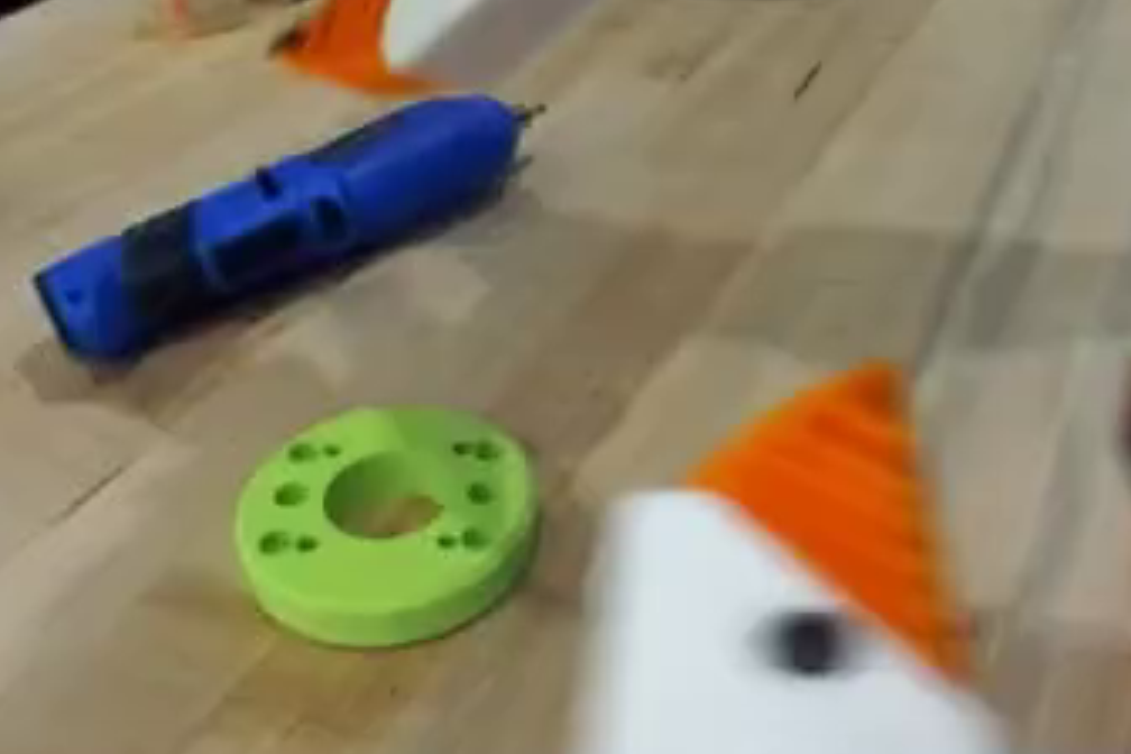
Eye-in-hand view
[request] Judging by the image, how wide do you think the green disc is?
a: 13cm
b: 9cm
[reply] b: 9cm
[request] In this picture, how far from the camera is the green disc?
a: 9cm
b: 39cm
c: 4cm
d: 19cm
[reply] b: 39cm
